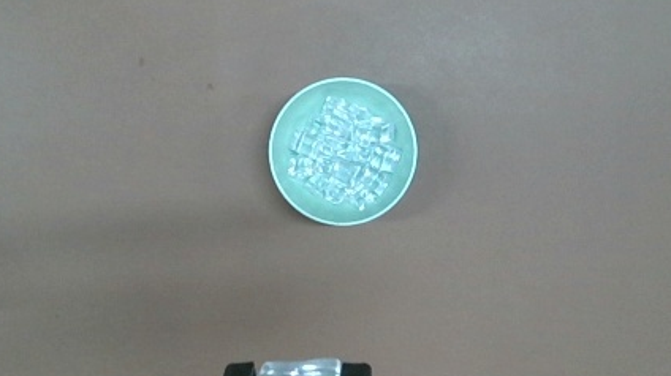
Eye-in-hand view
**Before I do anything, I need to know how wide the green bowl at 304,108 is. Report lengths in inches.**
It's about 5.3 in across.

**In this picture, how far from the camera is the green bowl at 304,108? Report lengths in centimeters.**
The depth is 57.3 cm.

